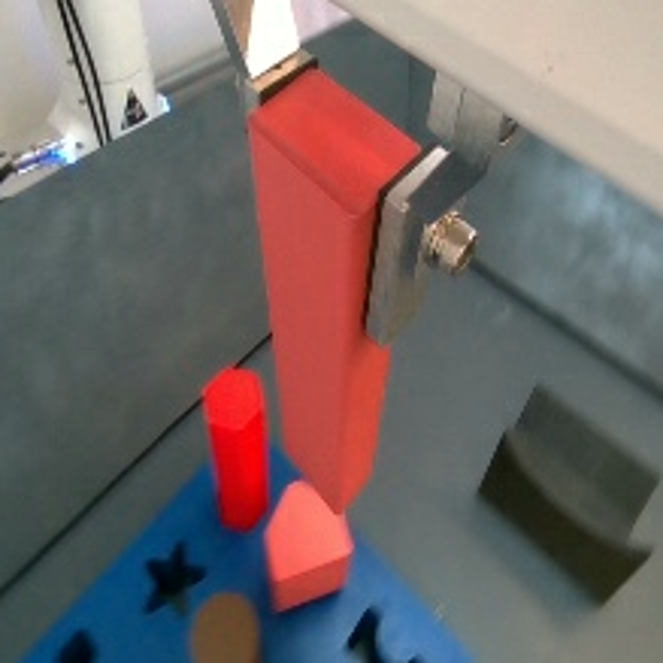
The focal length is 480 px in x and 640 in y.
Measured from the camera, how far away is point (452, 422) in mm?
500

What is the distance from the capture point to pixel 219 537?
359mm

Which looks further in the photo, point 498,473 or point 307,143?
point 498,473

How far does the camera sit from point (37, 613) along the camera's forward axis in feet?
1.190

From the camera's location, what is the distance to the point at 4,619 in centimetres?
35.8

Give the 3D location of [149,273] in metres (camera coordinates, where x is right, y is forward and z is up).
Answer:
(-0.178, 0.457, 0.043)

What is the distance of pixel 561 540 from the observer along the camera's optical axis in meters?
0.407

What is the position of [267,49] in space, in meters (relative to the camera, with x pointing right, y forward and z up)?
(-0.017, 0.126, 0.056)

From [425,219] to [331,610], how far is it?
28.5 centimetres

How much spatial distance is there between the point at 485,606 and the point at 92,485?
13.94 inches

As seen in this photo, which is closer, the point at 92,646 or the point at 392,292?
the point at 392,292

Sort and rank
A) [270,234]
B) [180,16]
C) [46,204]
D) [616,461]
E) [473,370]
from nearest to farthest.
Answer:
[270,234]
[46,204]
[616,461]
[473,370]
[180,16]

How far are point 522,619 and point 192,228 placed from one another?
16.12 inches

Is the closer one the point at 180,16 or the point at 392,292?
the point at 392,292

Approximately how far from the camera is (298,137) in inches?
4.78

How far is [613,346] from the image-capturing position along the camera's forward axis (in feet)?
1.831

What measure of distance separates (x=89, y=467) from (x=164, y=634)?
15.5cm

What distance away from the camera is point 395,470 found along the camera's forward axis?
0.462 meters

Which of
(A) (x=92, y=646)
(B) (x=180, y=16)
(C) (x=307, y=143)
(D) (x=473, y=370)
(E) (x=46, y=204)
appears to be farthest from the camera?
(B) (x=180, y=16)

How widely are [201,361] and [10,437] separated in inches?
7.00

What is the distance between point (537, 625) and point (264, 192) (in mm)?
384

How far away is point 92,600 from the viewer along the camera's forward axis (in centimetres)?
32.5

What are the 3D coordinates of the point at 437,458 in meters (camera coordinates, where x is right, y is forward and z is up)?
(0.105, 0.475, -0.095)
